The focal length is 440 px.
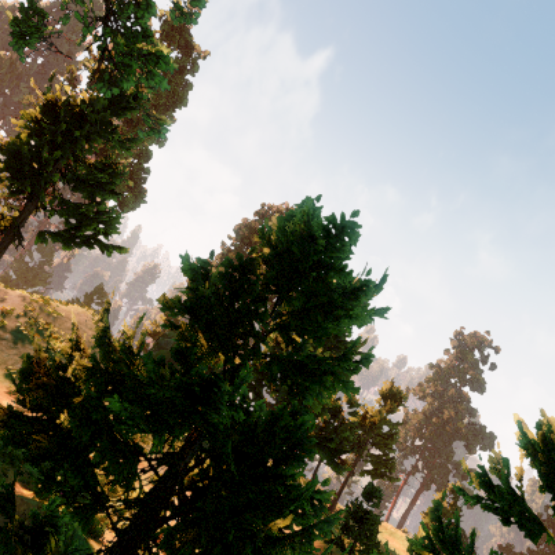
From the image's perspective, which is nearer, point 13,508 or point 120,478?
point 120,478

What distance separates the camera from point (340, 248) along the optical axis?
2.94 meters

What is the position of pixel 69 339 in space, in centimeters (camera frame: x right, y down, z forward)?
(-146, 44, 311)

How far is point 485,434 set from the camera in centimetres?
6986

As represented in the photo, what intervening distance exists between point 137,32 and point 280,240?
34.7 feet

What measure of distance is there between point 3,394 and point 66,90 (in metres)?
9.92

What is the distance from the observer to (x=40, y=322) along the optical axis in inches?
693

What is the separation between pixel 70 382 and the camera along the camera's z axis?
114 inches

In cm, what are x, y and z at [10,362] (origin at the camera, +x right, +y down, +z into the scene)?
(-932, 301, 1545)

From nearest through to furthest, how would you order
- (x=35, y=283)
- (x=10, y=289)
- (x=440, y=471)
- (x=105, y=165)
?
(x=105, y=165) < (x=10, y=289) < (x=440, y=471) < (x=35, y=283)

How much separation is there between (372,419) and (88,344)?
2324cm

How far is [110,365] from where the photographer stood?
2.86 meters

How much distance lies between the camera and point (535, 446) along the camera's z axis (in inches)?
165

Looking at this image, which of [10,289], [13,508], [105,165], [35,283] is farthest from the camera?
[35,283]

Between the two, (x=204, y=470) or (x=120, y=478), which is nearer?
(x=120, y=478)

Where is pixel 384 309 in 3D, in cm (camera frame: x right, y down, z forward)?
(88, 27, 359)

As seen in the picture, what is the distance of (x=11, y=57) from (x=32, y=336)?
87776 mm

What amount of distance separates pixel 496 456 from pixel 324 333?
98.1 inches

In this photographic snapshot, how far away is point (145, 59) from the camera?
1069cm

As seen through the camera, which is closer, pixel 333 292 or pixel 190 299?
pixel 190 299

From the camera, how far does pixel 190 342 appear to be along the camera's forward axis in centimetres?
321

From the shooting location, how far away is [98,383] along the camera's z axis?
116 inches

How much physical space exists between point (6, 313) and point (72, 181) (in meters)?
5.69
